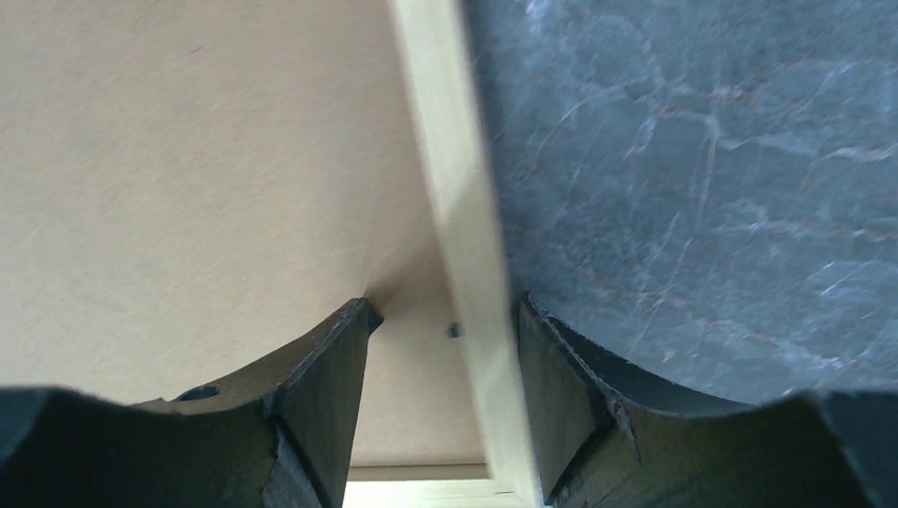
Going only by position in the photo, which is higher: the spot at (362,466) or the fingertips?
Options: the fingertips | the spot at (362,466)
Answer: the fingertips
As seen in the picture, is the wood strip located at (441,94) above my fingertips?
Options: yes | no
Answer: yes
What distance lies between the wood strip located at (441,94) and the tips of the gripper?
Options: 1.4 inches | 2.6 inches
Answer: 2.6 inches
